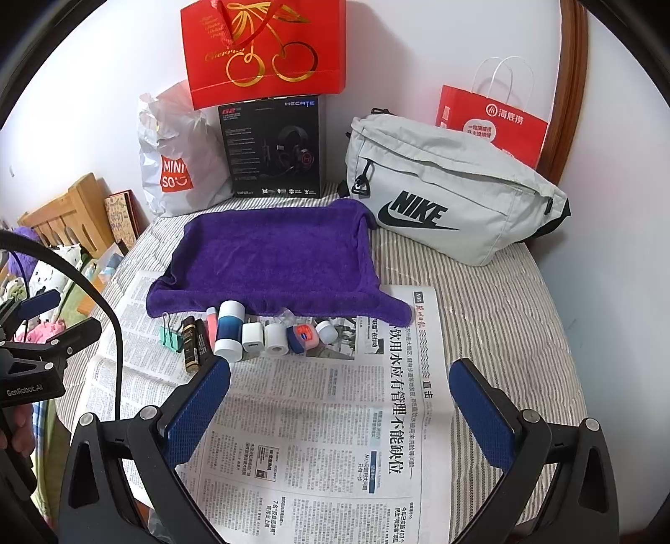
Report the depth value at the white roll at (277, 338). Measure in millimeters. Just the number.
296
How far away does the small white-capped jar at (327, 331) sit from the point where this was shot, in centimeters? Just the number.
31
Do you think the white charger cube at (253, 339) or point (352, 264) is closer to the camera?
white charger cube at (253, 339)
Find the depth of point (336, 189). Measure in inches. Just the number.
23
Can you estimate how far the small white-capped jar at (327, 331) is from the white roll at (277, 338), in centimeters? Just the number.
6
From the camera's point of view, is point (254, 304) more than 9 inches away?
Yep
